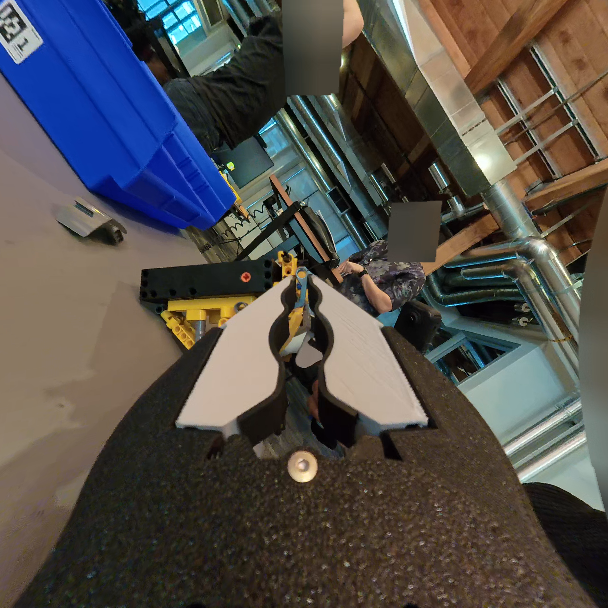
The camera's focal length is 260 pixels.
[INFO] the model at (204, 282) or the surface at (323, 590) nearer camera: the surface at (323, 590)
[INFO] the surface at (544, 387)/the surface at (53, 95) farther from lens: the surface at (544, 387)
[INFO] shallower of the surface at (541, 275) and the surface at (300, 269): the surface at (300, 269)
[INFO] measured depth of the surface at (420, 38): 204.2 cm
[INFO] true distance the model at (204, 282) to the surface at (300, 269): 8.1 cm
